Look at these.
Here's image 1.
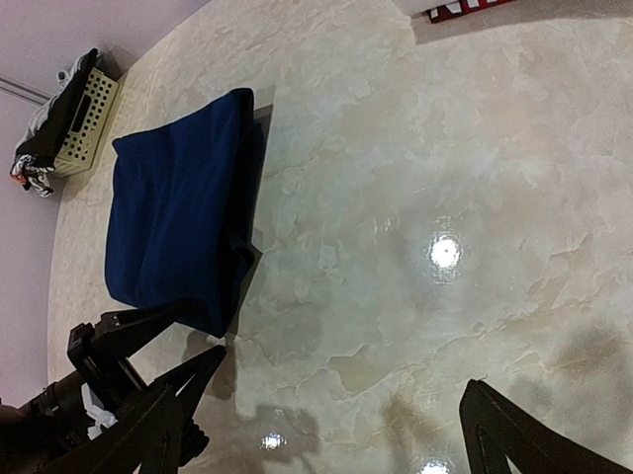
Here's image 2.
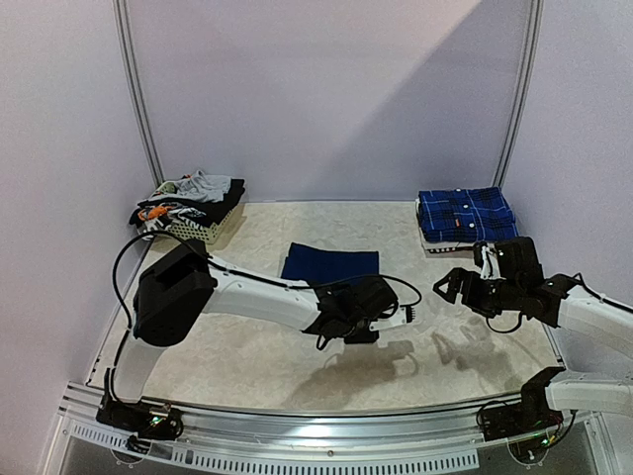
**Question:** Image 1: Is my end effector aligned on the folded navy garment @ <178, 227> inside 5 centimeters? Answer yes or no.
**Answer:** no

